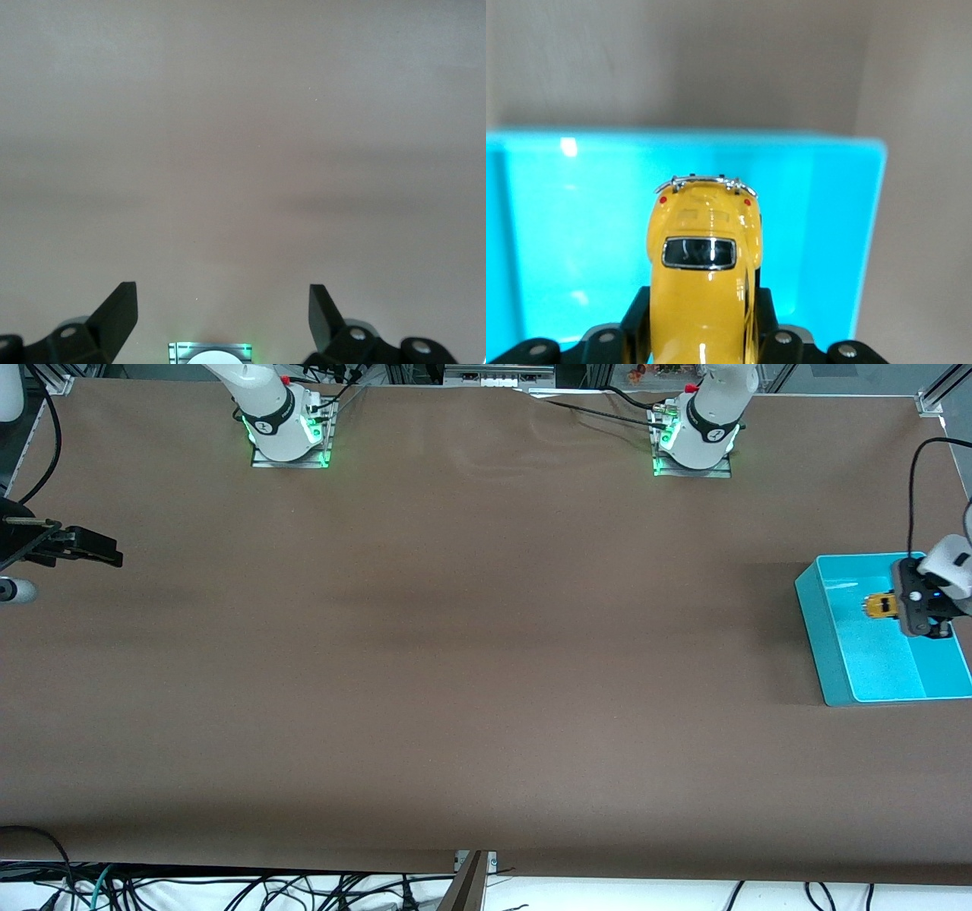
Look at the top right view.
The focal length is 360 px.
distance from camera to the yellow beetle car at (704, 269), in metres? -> Its depth is about 0.131 metres.
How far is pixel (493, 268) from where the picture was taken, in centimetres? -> Approximately 31.4 centimetres.
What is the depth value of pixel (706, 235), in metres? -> I'd say 0.133 metres.
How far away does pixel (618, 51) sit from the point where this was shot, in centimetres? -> About 30.2 centimetres from the camera.
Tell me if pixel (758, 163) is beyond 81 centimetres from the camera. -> No.
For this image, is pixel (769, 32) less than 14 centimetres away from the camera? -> No.
